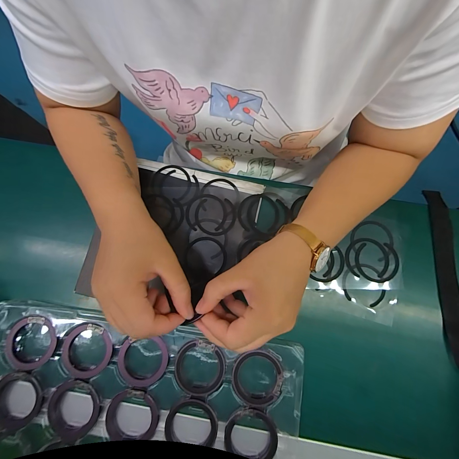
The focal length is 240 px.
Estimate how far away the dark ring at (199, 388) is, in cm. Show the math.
Opposite edges: (201, 339), (201, 398)
Real size ≈ 6.8 cm
Size in pixels = 398 − 339 = 59 px
Distance = focal length × real size ÷ size in pixels = 240 × 6.8 ÷ 59 = 27.7 cm
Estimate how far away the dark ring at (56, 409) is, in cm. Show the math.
Opposite edges: (72, 379), (72, 444)
Real size ≈ 7.4 cm
Size in pixels = 444 − 379 = 65 px
Distance = focal length × real size ÷ size in pixels = 240 × 7.4 ÷ 65 = 27.3 cm
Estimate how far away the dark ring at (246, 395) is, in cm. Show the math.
Opposite edges: (257, 349), (257, 407)
Real size ≈ 6.6 cm
Size in pixels = 407 − 349 = 58 px
Distance = focal length × real size ÷ size in pixels = 240 × 6.6 ÷ 58 = 27.3 cm
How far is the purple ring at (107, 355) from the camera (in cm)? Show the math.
Opposite edges: (87, 322), (87, 380)
Real size ≈ 6.8 cm
Size in pixels = 380 − 322 = 58 px
Distance = focal length × real size ÷ size in pixels = 240 × 6.8 ÷ 58 = 28.1 cm
